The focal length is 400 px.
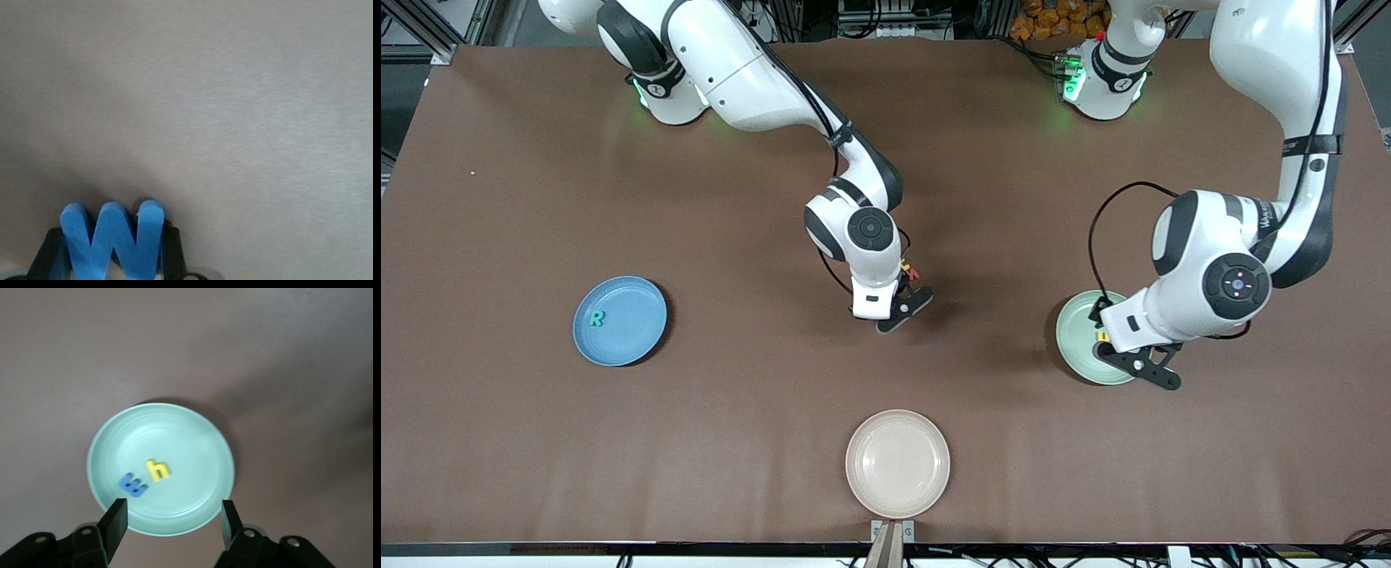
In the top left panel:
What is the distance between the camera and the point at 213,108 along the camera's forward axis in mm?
154

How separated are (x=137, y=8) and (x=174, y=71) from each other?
2.7 centimetres

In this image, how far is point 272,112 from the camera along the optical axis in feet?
0.517

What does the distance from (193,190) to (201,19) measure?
0.214ft

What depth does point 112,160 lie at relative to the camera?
153mm

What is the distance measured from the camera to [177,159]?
6.14 inches

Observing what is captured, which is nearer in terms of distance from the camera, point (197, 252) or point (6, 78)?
point (6, 78)

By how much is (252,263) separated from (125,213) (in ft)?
0.182

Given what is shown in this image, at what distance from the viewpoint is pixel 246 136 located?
0.158 meters

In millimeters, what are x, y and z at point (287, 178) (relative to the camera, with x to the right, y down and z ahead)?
(39, 14, 163)

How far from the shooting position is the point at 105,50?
145 mm

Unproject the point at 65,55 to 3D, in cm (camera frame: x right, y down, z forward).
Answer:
(-4.5, -3.1, 14.3)

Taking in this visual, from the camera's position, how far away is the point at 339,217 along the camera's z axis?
6.64 inches

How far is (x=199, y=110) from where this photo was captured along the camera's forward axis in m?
0.154

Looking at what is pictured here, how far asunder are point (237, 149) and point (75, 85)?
0.067 m

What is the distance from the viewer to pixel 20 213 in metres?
0.151

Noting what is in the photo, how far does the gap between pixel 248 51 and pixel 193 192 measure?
5.8cm

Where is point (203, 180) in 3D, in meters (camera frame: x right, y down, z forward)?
(0.006, 0.016, 0.159)

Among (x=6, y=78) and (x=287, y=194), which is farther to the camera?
(x=287, y=194)

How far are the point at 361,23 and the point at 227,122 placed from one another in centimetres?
6.3
